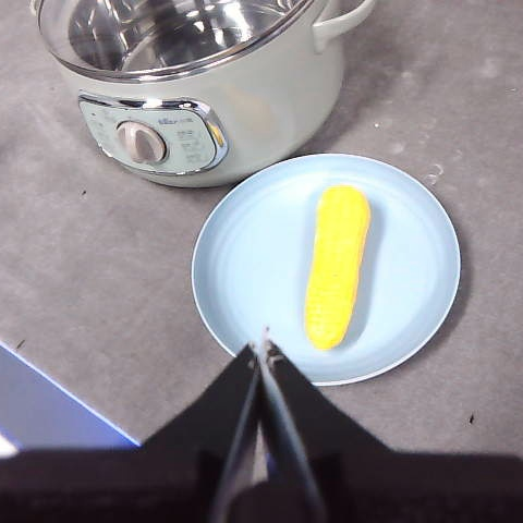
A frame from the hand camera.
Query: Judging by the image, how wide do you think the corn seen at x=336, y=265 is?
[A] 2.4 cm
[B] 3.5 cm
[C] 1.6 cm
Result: [B] 3.5 cm
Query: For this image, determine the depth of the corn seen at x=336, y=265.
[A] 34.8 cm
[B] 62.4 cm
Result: [A] 34.8 cm
